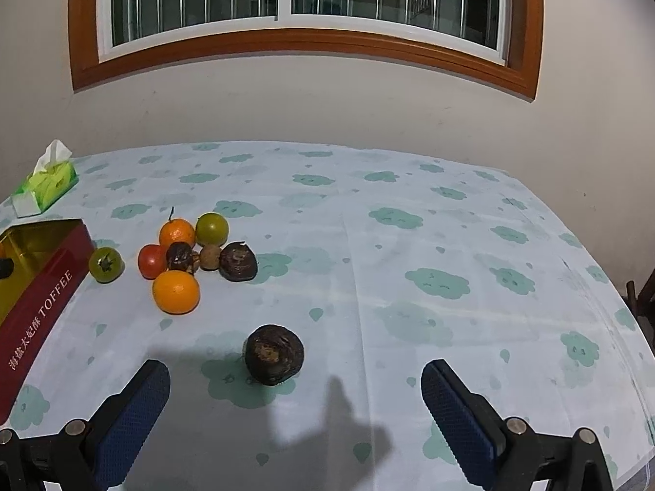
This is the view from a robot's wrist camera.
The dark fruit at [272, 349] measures 39 mm across.
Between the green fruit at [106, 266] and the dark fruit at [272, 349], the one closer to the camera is the dark fruit.
